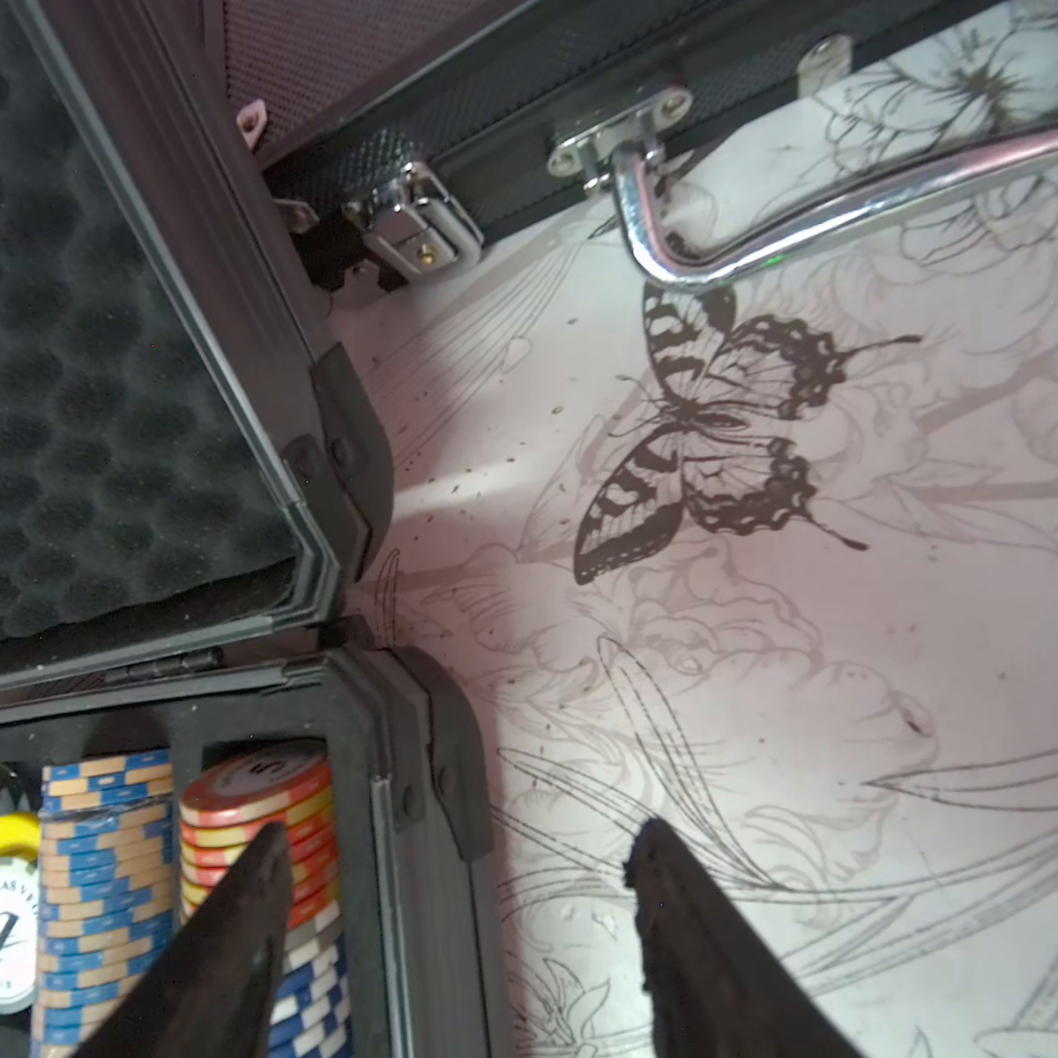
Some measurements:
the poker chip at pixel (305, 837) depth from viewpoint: 12 cm.
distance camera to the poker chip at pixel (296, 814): 13 cm.
